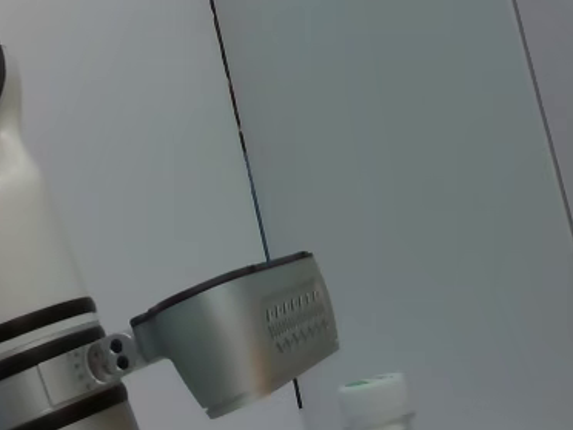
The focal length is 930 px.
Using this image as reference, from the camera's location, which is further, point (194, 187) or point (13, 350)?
point (194, 187)

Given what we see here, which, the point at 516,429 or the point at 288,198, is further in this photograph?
the point at 288,198

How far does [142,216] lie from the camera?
0.960m

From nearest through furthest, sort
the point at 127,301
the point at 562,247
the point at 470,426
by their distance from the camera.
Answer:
1. the point at 562,247
2. the point at 470,426
3. the point at 127,301

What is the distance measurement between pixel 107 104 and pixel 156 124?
0.054 m

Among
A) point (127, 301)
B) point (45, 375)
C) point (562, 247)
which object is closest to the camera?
point (45, 375)

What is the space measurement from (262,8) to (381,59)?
0.656 ft

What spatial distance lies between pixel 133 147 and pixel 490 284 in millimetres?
409

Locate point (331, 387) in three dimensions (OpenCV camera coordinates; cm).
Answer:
(4.7, 17.5, 95.7)

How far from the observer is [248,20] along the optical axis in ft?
3.274

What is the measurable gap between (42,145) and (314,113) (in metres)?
0.265

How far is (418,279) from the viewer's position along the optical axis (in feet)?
2.698

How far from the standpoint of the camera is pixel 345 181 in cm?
89.3

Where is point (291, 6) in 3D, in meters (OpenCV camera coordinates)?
(0.005, -0.209, 0.930)

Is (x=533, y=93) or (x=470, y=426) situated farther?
(x=470, y=426)

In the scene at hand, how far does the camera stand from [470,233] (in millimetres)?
761

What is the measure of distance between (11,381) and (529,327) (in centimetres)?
48.2

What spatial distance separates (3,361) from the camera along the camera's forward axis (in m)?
0.332

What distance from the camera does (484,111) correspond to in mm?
731

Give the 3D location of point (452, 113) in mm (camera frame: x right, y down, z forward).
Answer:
(137, -84, 761)

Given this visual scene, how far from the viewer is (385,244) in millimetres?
853

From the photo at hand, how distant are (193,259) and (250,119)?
0.167 m

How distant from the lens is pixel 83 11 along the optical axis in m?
0.970
